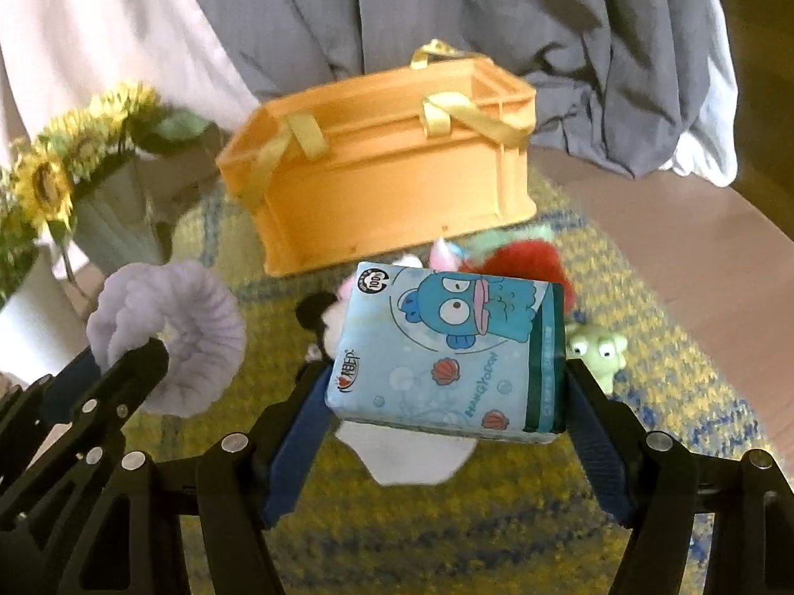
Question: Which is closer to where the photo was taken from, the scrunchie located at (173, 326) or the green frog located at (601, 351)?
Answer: the scrunchie

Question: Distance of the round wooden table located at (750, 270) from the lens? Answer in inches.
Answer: 12.2 in

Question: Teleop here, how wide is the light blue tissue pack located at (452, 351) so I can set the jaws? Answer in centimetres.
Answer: 6.5 cm

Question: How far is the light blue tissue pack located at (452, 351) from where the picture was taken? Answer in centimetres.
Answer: 10.5 cm

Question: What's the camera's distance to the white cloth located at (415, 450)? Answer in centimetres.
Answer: 20.9 cm

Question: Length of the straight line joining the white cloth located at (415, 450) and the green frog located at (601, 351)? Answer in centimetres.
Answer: 12.9 cm

